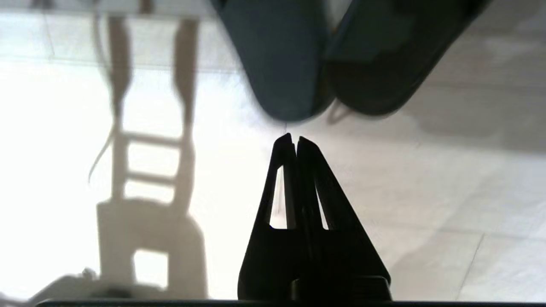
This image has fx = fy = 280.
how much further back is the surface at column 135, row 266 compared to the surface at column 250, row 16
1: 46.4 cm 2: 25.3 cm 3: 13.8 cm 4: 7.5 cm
2

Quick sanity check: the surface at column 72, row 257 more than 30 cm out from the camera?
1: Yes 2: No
1

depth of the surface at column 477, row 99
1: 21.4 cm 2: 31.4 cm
2

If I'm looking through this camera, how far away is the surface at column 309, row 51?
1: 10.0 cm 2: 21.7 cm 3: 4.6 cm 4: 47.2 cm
2

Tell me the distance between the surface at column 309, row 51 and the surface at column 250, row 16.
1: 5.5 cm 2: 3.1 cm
1

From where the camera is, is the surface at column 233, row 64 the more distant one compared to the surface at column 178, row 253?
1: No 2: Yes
1

